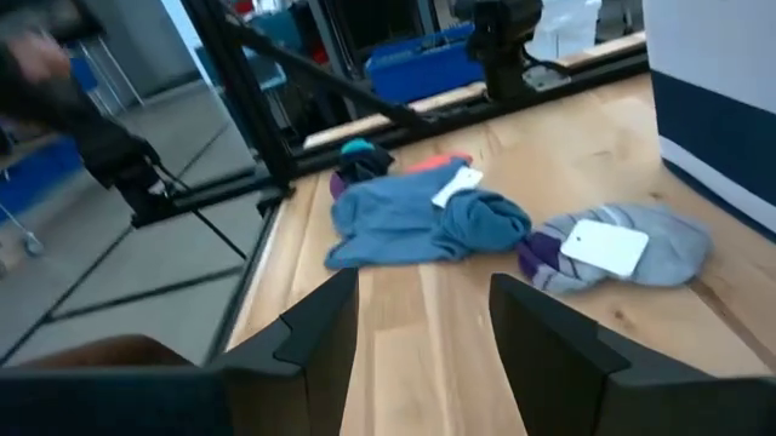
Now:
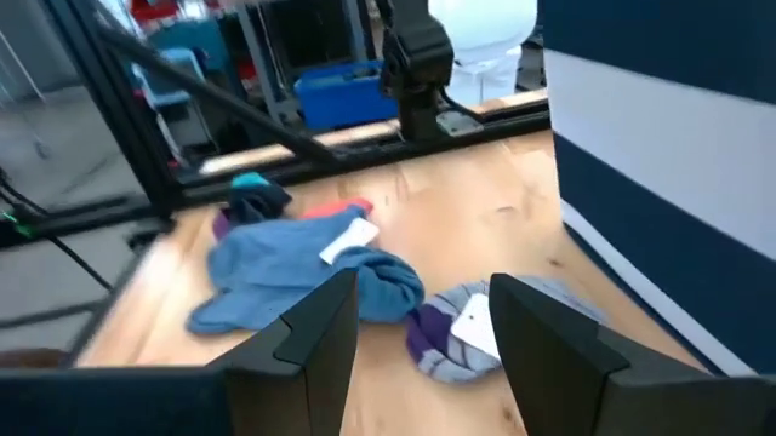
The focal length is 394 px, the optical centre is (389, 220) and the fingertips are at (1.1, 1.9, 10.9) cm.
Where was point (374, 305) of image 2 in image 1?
[488, 235]
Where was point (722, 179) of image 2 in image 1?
out of view
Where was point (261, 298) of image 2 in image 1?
[384, 240]
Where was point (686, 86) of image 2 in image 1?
out of view
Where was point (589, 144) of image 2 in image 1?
[692, 75]
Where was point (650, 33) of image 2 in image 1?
out of view
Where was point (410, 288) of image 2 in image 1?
[519, 220]
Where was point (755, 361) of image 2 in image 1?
out of view
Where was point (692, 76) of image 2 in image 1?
out of view
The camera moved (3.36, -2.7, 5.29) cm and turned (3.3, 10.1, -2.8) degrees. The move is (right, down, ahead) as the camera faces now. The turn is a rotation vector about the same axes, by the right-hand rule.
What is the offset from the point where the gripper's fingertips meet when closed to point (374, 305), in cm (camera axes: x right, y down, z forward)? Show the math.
Match in image 1: (488, 235)
Lens distortion: small
Without the rotation = (488, 235) rotated by (-3.3, -10.1, 2.8) degrees = (415, 260)
Parallax in y = 260 − 305 = -45 px
Pixels from centre = 260 − 220 = 40 px
Depth = (focal length × move down − pixels from centre × move ahead) ÷ parallax = (394 × (-2.7) − 40 × 5.29) ÷ (-45) = (-1063.8 − 211.6) ÷ (-45) = -1275.4 ÷ (-45) = 28.3 cm
Right of the camera = (x − centre x) × depth ÷ focal length = (374 − 389) × 28.3 ÷ 394 = -1.1 cm
Down from the camera = (y − centre y) × depth ÷ focal length = (305 − 220) × 28.3 ÷ 394 = 6.1 cm
Offset = (right, down, depth) − fingertips = (-1.1, 6.1, 28.3) − (1.1, 1.9, 10.9) = (-2.2, 4.2, 17.4) cm
Between the fingers? no
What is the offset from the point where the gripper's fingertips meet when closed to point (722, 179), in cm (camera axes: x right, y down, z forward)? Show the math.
Match in image 1: out of view, so can't triangulate
Depth by eye ≈ 17.7 cm
Right of the camera ≈ 15.2 cm
Down from the camera ≈ -1.8 cm
Offset = (right, down, depth) − fingertips = (15.2, -1.8, 17.7) − (1.1, 1.9, 10.9) = (14.1, -3.7, 6.8) cm
Between the fingers? no
